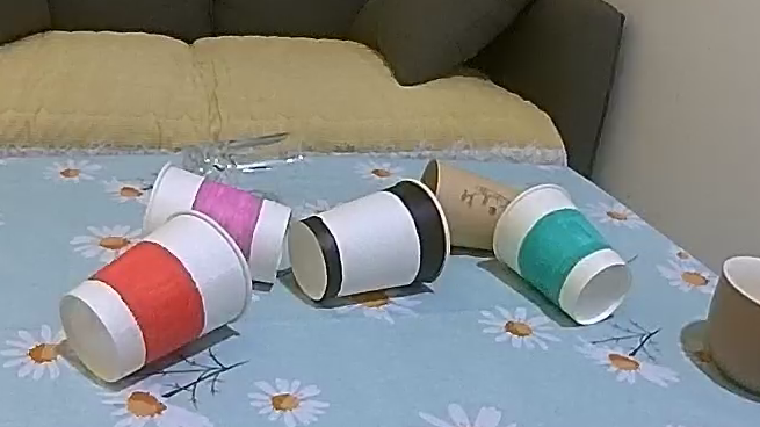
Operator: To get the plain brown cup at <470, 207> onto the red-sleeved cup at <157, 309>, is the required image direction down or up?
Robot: down
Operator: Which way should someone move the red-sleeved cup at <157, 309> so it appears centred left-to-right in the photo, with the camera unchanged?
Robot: right
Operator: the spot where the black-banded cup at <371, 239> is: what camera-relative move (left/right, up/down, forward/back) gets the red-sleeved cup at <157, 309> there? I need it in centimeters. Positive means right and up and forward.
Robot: (11.7, 4.1, 9.7)
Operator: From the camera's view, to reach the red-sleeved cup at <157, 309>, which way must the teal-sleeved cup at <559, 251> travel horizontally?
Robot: left
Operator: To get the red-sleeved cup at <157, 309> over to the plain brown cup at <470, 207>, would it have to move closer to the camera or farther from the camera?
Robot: farther
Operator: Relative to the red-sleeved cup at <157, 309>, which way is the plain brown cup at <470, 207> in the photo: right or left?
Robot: right
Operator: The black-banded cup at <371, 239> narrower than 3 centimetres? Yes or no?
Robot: no
